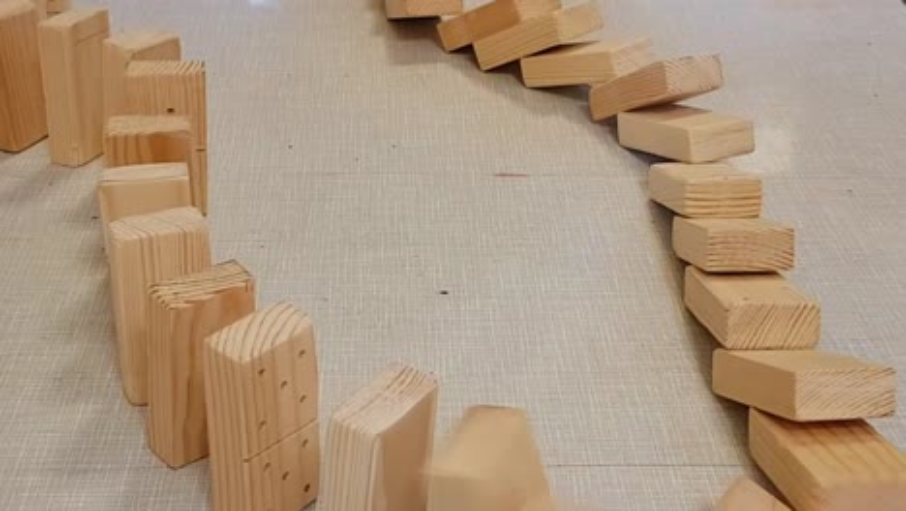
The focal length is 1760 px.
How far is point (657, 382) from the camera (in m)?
1.475
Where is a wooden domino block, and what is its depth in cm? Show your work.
Position in the image: (144, 270)
Opposite edges: (126, 397), (169, 210)
Size in the image = √((169 - 126)² + (397 - 210)²) = 192 px
True size ≈ 14.7 cm
Distance from the camera = focal length · true size / size in the image = 1760 · 14.7 / 192 = 134.8 cm
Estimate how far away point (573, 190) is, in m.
1.729
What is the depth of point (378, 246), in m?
1.623
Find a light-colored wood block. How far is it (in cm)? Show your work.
Position in the image: (184, 351)
Opposite edges: (163, 459), (210, 268)
Size in the image = √((210 - 163)² + (459 - 268)²) = 197 px
True size ≈ 14.6 cm
Distance from the camera = focal length · true size / size in the image = 1760 · 14.6 / 197 = 130.4 cm
